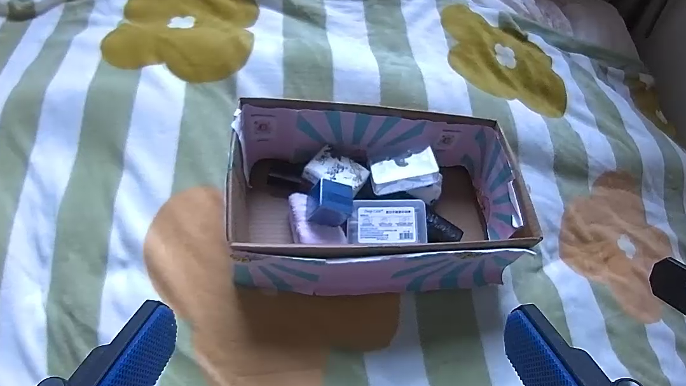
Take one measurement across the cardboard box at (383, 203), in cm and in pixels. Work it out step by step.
Actual size ~ 20.3 cm
Edge pixels: (378, 292), (390, 108)
Size in pixels = sqrt((390 - 378)**2 + (292 - 108)**2) = 184 px
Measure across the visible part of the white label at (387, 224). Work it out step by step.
Actual size ~ 6.3 cm
Edge pixels: (357, 224), (416, 224)
Size in pixels = 416 - 357 = 59 px
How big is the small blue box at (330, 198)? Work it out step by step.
Actual size ~ 4.6 cm
Edge pixels: (327, 225), (333, 181)
Size in pixels = sqrt((333 - 327)**2 + (225 - 181)**2) = 44 px
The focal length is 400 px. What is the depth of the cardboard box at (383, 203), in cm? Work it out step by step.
Depth = focal length * actual size / size in pixels = 400 * 20.3 / 184 = 44.1 cm
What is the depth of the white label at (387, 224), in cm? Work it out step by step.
Depth = focal length * actual size / size in pixels = 400 * 6.3 / 59 = 42.7 cm
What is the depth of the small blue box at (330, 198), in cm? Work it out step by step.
Depth = focal length * actual size / size in pixels = 400 * 4.6 / 44 = 41.8 cm
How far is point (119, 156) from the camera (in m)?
0.423
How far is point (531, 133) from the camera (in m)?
0.557
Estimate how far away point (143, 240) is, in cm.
38.9
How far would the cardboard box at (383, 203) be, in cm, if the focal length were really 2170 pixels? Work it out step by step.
Depth = focal length * actual size / size in pixels = 2170 * 20.3 / 184 = 239.4 cm
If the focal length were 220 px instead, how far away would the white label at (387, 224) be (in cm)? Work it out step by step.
Depth = focal length * actual size / size in pixels = 220 * 6.3 / 59 = 23.5 cm
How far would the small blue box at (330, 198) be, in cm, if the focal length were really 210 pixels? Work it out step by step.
Depth = focal length * actual size / size in pixels = 210 * 4.6 / 44 = 22.0 cm
